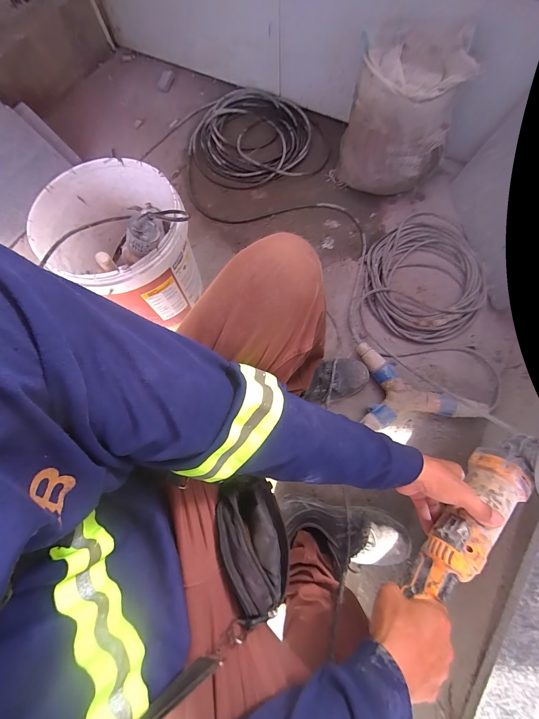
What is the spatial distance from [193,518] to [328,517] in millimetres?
372

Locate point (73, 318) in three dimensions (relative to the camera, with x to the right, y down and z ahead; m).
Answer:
(-0.115, -0.024, 0.168)

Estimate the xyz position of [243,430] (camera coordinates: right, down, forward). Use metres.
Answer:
(-0.025, 0.068, 0.275)

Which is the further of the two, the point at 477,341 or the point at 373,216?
the point at 373,216

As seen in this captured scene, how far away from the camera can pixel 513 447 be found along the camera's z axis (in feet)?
1.45

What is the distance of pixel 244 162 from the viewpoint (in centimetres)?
100.6

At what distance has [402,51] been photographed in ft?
2.58

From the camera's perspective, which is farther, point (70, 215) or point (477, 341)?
point (477, 341)

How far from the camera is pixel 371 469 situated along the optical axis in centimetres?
35.4

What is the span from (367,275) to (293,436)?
27.75 inches

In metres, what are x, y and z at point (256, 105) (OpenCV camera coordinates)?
(-0.048, -0.975, 1.104)

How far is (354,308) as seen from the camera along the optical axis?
822 millimetres

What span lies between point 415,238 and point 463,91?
360 mm

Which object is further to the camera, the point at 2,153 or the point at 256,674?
the point at 2,153

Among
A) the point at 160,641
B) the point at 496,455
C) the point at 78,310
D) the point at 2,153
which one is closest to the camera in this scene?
the point at 78,310

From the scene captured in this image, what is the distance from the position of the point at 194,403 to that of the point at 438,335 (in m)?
0.79

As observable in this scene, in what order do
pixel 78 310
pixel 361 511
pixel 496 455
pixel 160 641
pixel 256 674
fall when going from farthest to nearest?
pixel 361 511 > pixel 496 455 > pixel 256 674 > pixel 160 641 > pixel 78 310

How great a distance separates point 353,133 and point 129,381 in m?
1.05

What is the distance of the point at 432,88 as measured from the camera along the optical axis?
0.74 metres

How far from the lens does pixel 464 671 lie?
46.7 centimetres

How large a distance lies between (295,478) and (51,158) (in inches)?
50.16

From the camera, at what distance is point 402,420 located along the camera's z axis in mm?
750

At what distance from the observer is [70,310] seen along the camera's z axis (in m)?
0.17
